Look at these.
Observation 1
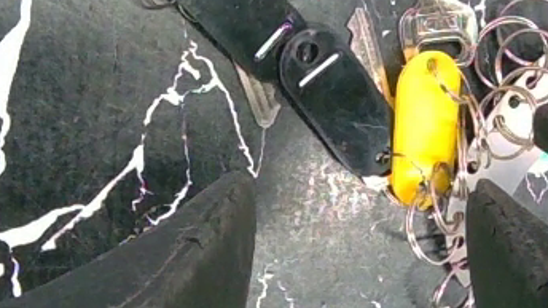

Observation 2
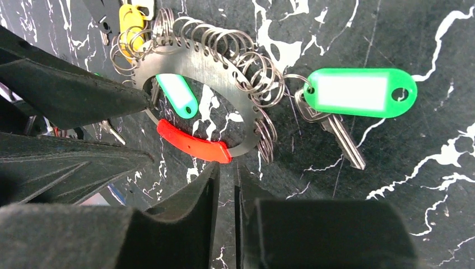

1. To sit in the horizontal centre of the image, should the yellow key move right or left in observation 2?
Right
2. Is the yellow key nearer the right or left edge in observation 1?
Right
